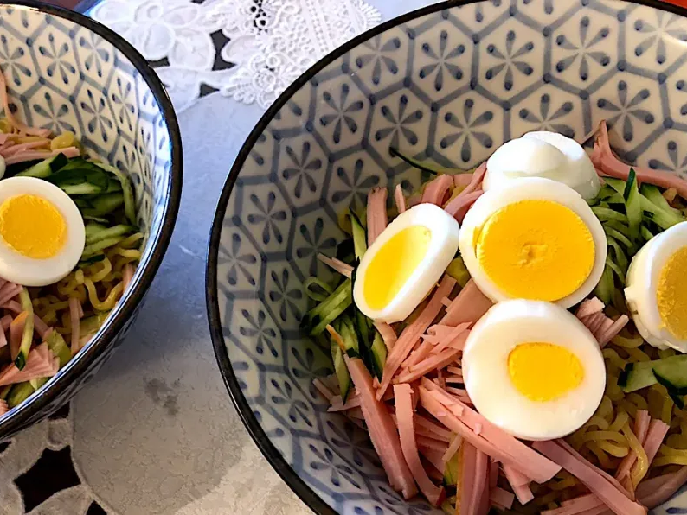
How wide does the egg yolk at 536,250 measure?
0.036m
What's the depth of the sliced cucumber at 670,372 in this frame?
0.290m
How wide is the shredded ham at 381,429 where the fingers would close on it?
0.008m
In this image, is the boiled egg half at 533,370 narrower than 0.03m? Return a boolean.
false
Figure out the length of the pink ham strip at 491,446.
0.043m
